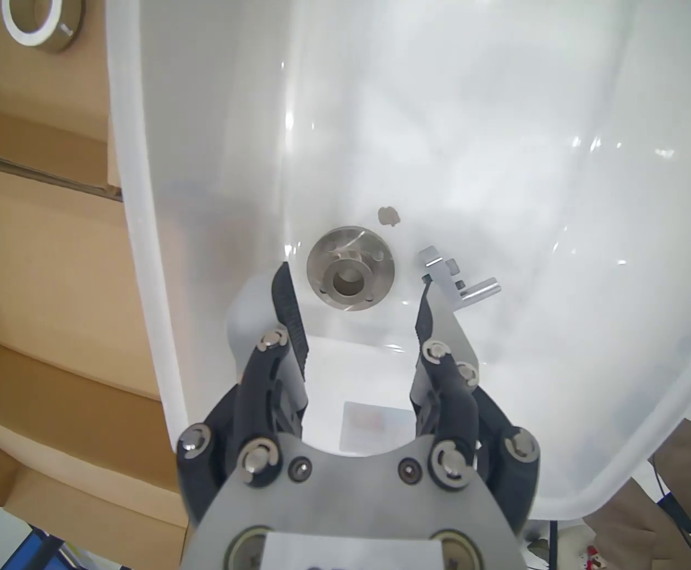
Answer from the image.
Given the spot at pixel column 595, row 238 and the spot at pixel column 161, row 209, return the one farther from the camera. Tell me briefly. I think the spot at pixel column 595, row 238.
how about the spot at pixel column 428, row 383, is it farther than 0.1 m from the camera
(Y/N) N
Find the distance between the spot at pixel column 339, row 203 and the camera. No need to be exact. Tell me briefly. The depth is 0.16 m.
What's farther from the viewpoint: the spot at pixel column 188, row 450 or the spot at pixel column 229, row 262? Tell me briefly. I'd go with the spot at pixel column 229, row 262.
How far apart are the spot at pixel column 428, row 383 and the spot at pixel column 188, row 450 in real space, point to point? No need to be exact. Tell me briefly. 0.07 m
Tell me the distance from the camera to the spot at pixel column 339, row 99. No need to be exact. Tell me briefly. Looks like 0.14 m.
